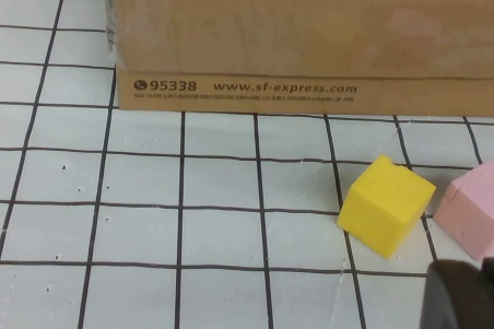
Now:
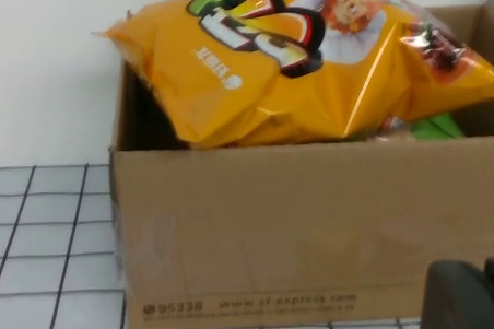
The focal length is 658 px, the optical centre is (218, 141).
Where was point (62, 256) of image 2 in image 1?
[49, 29]
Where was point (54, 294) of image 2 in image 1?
[39, 66]
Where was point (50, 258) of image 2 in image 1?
[36, 30]
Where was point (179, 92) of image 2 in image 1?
out of view
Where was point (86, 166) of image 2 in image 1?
out of view
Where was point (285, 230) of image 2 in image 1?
[293, 8]
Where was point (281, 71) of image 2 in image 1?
out of view
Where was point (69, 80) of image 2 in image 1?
out of view
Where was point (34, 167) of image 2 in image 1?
out of view
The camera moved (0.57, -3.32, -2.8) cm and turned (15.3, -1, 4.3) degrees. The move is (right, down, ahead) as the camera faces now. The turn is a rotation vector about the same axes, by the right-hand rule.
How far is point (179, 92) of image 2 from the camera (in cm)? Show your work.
Match in image 1: out of view, so can't triangulate
Depth ≈ 38.9 cm
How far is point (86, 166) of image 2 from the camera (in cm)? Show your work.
Match in image 1: out of view, so can't triangulate
Depth ≈ 64.9 cm
